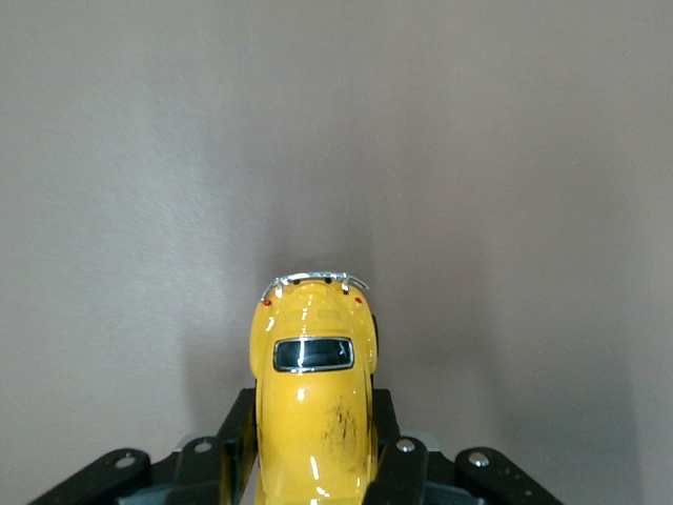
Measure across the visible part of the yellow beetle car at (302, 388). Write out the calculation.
Physical span ~ 3.8 cm
Edge pixels: (256, 388), (371, 388)
Span in pixels = 371 - 256 = 115 px
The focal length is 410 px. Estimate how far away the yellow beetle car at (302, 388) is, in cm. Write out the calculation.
Depth = focal length * physical span / span in pixels = 410 * 3.8 / 115 = 13.5 cm
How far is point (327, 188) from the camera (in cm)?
20.3
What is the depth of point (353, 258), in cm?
20.4
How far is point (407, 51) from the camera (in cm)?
21.0
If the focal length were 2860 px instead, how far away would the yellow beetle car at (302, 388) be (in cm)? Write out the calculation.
Depth = focal length * physical span / span in pixels = 2860 * 3.8 / 115 = 94.5 cm
